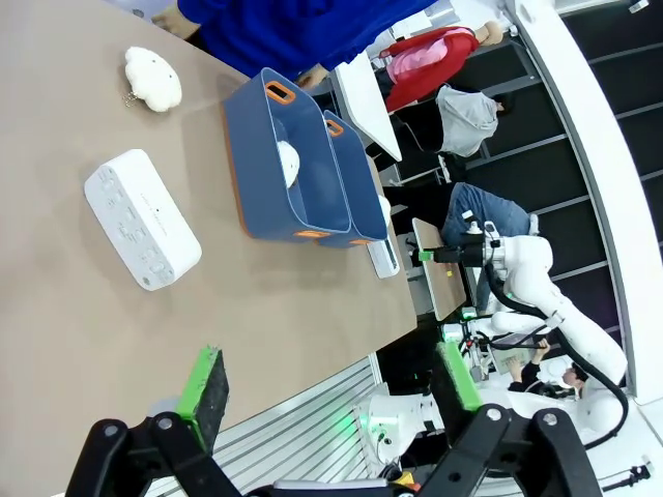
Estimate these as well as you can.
Find the depth of the point at (84,350). Answer in a sentence. -> The point at (84,350) sits 28.8 cm from the camera.
Tell me the distance between the point at (84,350) and the point at (209,414). Answer in a sentence. -> A straight line from the point at (84,350) to the point at (209,414) would be 25.8 cm long.
How much farther from the camera is the point at (192,181) than the point at (209,414)? Answer in a sentence. -> The depth offset of the point at (192,181) relative to the point at (209,414) is 36.6 cm.
distance from the point at (513,276) to the point at (388,467)? Answer in a sentence. -> The estimated distance from the point at (388,467) to the point at (513,276) is 66.9 cm.
Range to the point at (513,276)? Answer in a sentence. -> The photo places the point at (513,276) at a depth of 81.7 cm.
